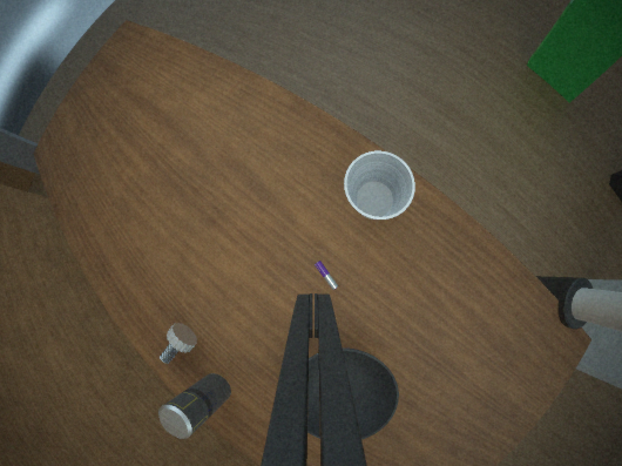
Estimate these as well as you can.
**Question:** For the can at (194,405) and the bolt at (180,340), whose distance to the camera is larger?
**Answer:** It would be the bolt.

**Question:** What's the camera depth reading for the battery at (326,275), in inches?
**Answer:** Around 14.8 inches.

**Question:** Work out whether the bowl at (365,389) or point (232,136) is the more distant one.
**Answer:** It would be point (232,136).

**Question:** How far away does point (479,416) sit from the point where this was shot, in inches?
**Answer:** About 12.6 inches from the camera.

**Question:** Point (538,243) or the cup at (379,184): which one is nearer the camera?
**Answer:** The cup at (379,184).

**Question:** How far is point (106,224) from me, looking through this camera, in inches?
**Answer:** Looks like 18.1 inches.

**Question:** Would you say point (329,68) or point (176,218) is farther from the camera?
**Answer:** Point (329,68) sits farther back.

